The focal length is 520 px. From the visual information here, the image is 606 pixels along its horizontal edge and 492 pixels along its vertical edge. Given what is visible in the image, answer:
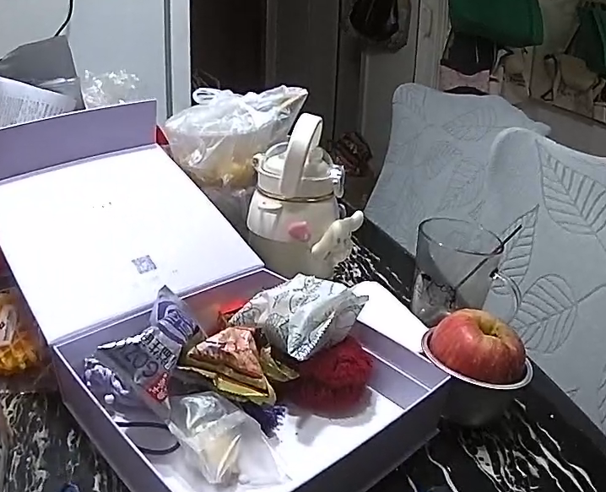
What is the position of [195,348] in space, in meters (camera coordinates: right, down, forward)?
(-0.079, 0.075, 0.370)

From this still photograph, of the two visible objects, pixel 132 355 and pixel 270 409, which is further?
pixel 270 409

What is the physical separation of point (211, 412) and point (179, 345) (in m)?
0.052

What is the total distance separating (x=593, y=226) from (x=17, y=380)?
2.172ft

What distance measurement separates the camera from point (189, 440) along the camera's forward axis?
0.323 metres

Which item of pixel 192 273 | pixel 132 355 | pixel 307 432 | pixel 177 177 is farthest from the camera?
pixel 177 177

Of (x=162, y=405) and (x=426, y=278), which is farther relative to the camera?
(x=426, y=278)

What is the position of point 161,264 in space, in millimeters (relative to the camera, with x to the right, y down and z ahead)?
(-128, 15, 461)

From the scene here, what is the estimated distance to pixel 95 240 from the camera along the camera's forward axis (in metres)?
0.454

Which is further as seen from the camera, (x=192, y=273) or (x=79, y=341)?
(x=192, y=273)

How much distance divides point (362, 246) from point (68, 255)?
41.3 cm

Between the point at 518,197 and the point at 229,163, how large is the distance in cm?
38.2

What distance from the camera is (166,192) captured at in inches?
21.07

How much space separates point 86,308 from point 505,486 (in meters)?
0.363

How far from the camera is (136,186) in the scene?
52.8 cm

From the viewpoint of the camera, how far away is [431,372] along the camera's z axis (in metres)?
0.380

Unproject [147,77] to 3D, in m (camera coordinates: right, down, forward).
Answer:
(-0.330, -0.386, 1.075)

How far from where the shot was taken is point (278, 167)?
1.688 ft

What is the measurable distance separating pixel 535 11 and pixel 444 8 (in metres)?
0.397

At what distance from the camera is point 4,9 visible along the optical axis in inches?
34.72

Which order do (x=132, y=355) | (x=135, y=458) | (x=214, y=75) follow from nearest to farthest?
(x=135, y=458) → (x=132, y=355) → (x=214, y=75)

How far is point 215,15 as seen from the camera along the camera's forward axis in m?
3.630

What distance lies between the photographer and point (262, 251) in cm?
53.5
